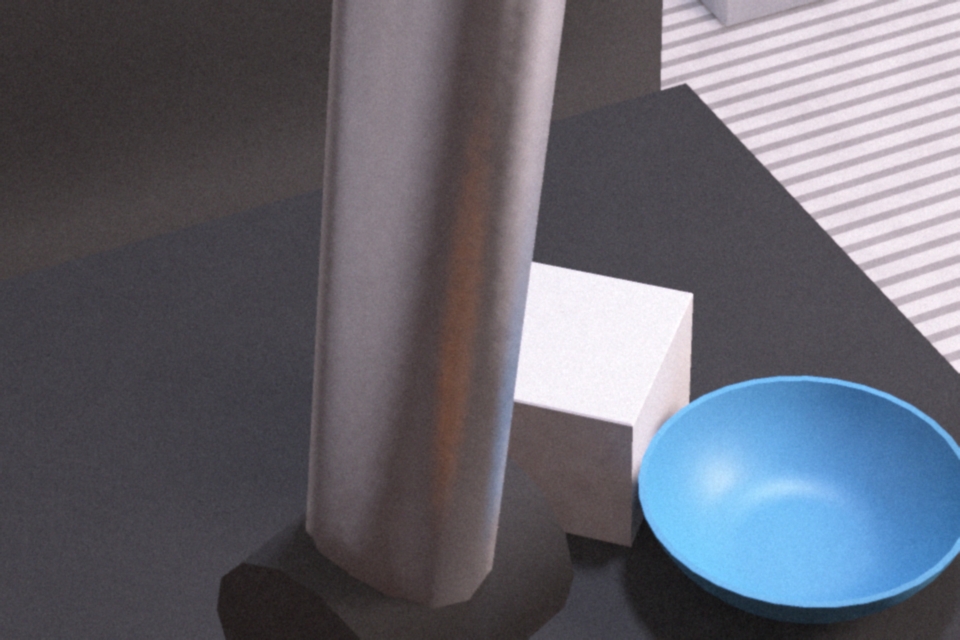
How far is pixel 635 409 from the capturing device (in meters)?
1.074

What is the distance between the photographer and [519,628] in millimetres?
912

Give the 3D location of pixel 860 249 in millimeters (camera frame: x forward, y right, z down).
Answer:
(2343, 342, -63)

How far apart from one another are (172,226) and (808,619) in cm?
45.8

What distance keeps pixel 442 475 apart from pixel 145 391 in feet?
1.293

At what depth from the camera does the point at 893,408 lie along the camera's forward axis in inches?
44.11

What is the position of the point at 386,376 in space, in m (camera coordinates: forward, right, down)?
(0.800, -0.029, 0.017)

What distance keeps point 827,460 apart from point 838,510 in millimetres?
25

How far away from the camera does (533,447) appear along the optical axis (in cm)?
109.4

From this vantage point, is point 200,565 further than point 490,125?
Yes

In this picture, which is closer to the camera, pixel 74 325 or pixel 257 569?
pixel 257 569

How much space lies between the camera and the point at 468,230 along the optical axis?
75.6cm

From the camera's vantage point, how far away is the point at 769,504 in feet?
3.689

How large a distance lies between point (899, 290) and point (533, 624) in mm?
1425

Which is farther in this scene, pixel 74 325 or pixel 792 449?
pixel 74 325

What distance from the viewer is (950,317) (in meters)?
2.266

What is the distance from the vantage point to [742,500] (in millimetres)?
1126
